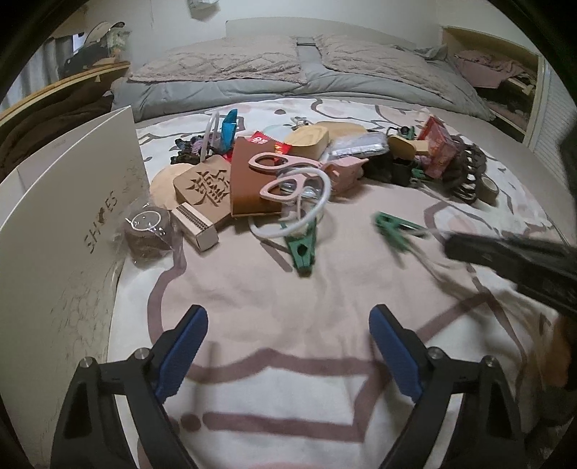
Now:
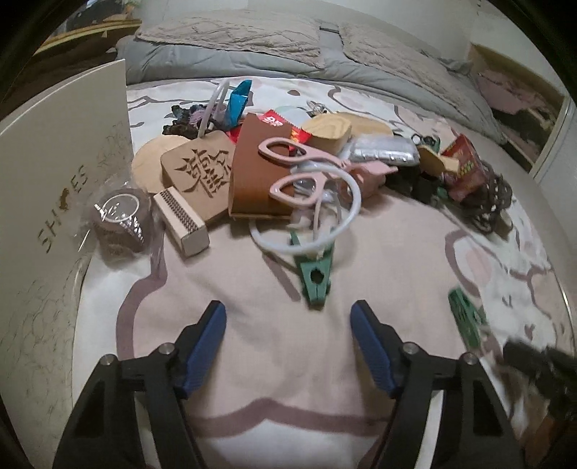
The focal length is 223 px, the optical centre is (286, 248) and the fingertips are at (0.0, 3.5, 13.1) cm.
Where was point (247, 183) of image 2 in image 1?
[242, 191]
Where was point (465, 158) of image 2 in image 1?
[434, 137]
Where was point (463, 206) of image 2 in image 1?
[443, 182]
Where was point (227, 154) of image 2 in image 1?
[226, 172]
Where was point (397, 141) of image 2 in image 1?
[369, 137]
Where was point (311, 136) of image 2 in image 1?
[292, 146]
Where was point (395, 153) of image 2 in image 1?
[366, 146]
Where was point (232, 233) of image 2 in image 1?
[236, 230]
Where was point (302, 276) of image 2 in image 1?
[291, 252]
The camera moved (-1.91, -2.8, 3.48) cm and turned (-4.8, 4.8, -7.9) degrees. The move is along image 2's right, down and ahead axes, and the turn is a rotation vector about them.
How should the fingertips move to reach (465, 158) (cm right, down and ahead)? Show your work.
In image 1: (434, 137)
Lens distortion: too large to triangulate
Estimated depth ≈ 18.3 cm
Right of the camera ≈ 21.2 cm
Down from the camera ≈ -10.6 cm
From the fingertips = (right, down, depth) − fingertips = (21.2, -10.6, 18.3) − (0.0, 3.5, 13.1) = (21.2, -14.1, 5.2) cm
Between the fingers? no
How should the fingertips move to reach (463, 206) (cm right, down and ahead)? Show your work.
In image 1: (443, 182)
Lens distortion: too large to triangulate
Estimated depth ≈ 20.5 cm
Right of the camera ≈ 21.7 cm
Down from the camera ≈ -5.1 cm
From the fingertips = (right, down, depth) − fingertips = (21.7, -5.1, 20.5) − (0.0, 3.5, 13.1) = (21.7, -8.6, 7.4) cm
Between the fingers? no
